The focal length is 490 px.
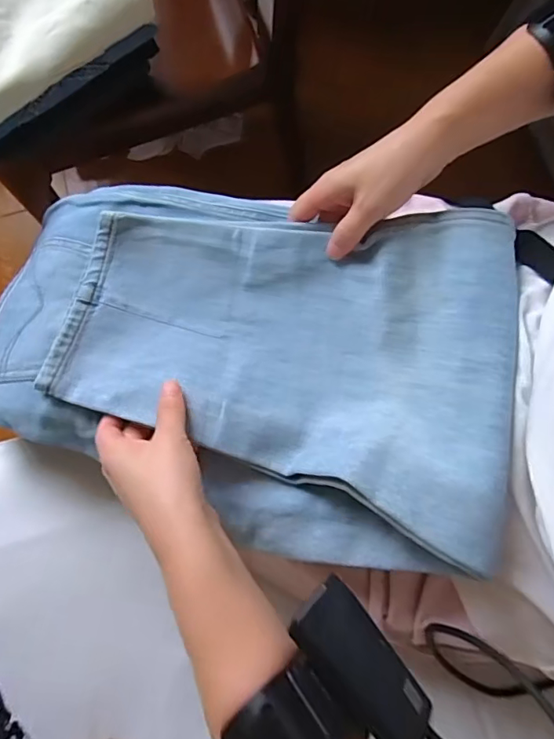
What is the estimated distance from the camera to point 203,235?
0.398 m

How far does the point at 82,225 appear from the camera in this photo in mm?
418

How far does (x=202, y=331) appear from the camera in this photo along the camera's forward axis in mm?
405

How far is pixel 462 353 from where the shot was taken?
332 mm

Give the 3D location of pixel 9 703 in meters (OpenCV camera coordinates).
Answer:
(-0.210, 0.248, 0.427)

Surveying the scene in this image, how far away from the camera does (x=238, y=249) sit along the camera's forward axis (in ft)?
1.291

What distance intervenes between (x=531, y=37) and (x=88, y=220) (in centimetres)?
36.5

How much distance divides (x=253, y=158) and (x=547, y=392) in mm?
871

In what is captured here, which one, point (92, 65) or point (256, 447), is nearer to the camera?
point (256, 447)

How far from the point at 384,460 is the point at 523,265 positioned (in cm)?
16.8

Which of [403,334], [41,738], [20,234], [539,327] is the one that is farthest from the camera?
[20,234]

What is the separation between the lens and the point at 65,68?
42.5cm

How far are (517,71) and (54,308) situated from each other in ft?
1.275

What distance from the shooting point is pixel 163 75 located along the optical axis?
0.536 meters

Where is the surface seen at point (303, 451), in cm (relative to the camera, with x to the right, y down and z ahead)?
(1.7, 5.2, 37.7)

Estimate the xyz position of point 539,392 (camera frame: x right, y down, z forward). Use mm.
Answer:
(151, 8, 309)

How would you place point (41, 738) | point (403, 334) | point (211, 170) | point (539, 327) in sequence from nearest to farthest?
point (539, 327), point (403, 334), point (41, 738), point (211, 170)

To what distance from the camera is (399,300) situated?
363 mm

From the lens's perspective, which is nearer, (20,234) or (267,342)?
(267,342)

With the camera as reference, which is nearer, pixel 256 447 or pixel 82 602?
pixel 256 447

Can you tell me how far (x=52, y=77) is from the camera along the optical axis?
1.396 feet

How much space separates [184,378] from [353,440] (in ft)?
0.428

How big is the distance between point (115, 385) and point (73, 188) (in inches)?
30.34
